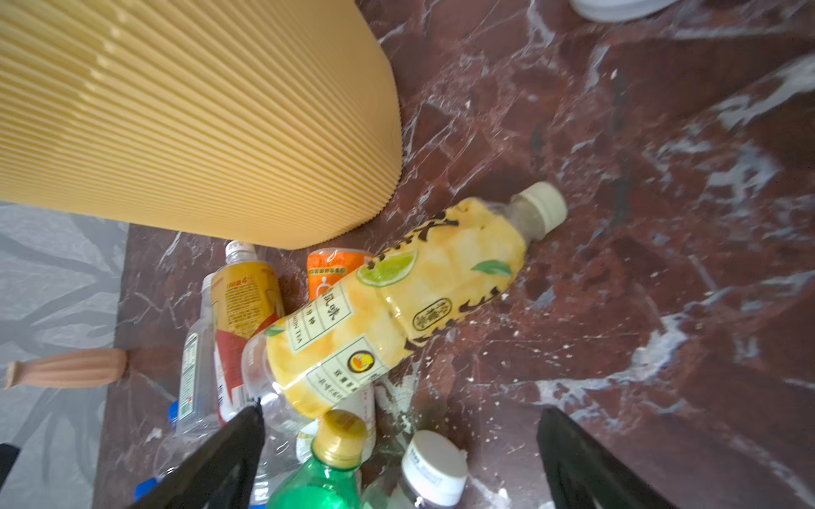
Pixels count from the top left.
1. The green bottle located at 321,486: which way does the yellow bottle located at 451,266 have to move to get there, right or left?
Left
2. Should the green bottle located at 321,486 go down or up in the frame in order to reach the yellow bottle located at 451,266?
Up
